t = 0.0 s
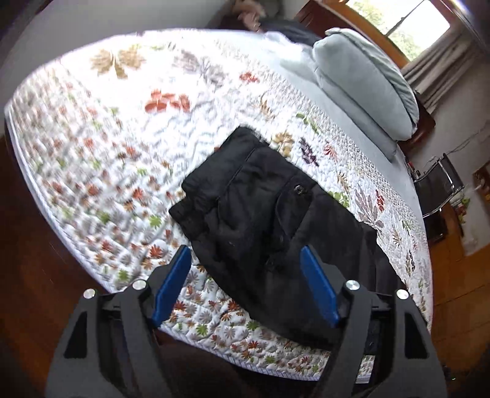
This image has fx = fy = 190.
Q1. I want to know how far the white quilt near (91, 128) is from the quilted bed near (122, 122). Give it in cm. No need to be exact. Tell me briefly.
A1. ~4 centimetres

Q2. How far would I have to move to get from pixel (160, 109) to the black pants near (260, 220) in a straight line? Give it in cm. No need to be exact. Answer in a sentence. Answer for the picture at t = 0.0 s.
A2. I'd say 21 centimetres.

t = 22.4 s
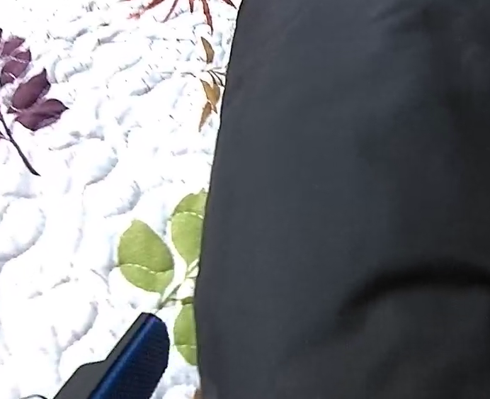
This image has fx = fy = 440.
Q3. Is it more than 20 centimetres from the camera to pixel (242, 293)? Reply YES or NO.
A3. NO

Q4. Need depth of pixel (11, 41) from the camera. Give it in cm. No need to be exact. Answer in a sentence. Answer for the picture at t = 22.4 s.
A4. That's 20 centimetres.

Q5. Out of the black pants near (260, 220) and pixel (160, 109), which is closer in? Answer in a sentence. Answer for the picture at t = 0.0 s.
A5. The black pants near (260, 220) are closest.

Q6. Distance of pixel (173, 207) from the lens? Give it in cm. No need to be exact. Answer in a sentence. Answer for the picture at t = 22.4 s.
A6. I'd estimate 17 centimetres.

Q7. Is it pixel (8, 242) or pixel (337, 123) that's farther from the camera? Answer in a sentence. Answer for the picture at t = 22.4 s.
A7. Pixel (8, 242) is further.

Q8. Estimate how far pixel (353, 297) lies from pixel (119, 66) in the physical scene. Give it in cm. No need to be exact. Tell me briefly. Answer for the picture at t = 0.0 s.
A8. About 44 centimetres.

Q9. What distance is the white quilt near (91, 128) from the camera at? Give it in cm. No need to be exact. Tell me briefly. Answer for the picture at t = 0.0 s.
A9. Roughly 17 centimetres.

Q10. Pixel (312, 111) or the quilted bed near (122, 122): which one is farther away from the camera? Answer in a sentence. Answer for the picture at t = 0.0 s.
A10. That's pixel (312, 111).

